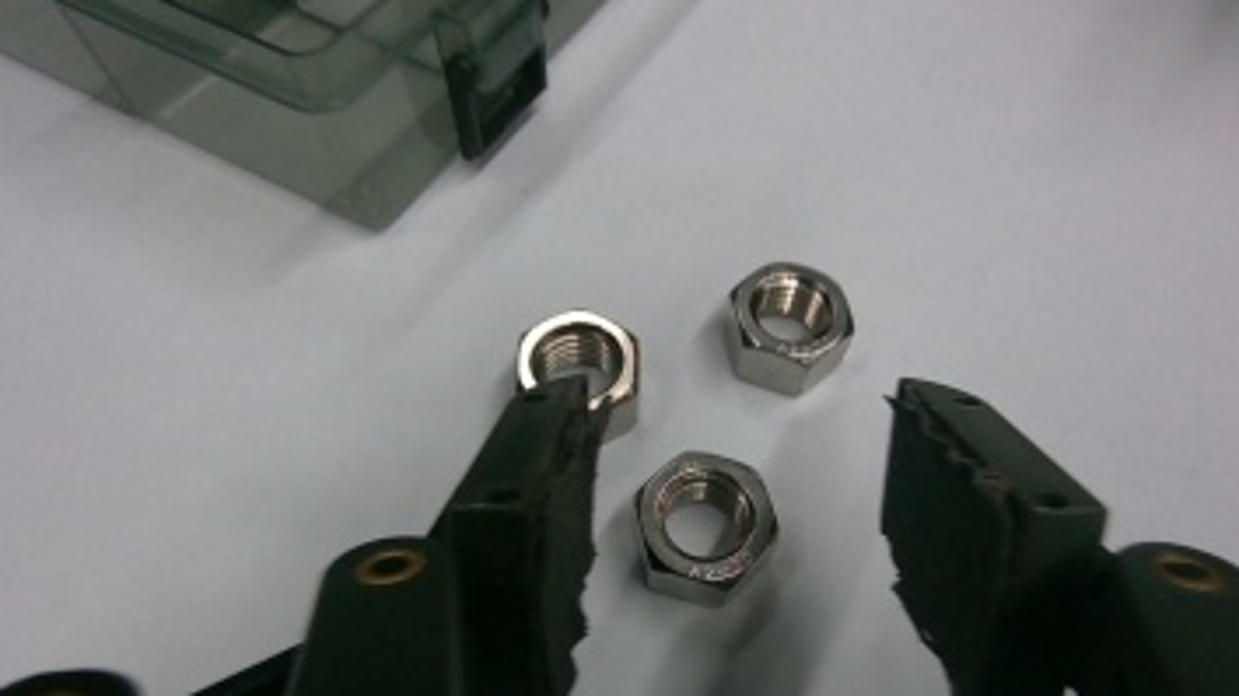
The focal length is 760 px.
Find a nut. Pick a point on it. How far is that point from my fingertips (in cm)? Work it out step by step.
Where the fingertips would meet: at (741, 456), depth ≈ 11.2 cm
Nut: at (789, 292), depth ≈ 14.1 cm
Ahead = object depth − fingertip depth = 14.1 − 11.2 = 2.9 cm
Right of the fingertips ≈ 1.2 cm
Down from the fingertips ≈ -2.9 cm
Distance = √(ahead² + right² + down²) = √(2.9² + 1.2² + (-2.9)²) = 4.3 cm
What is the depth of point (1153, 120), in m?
0.184
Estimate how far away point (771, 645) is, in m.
0.119
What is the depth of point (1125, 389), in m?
0.146
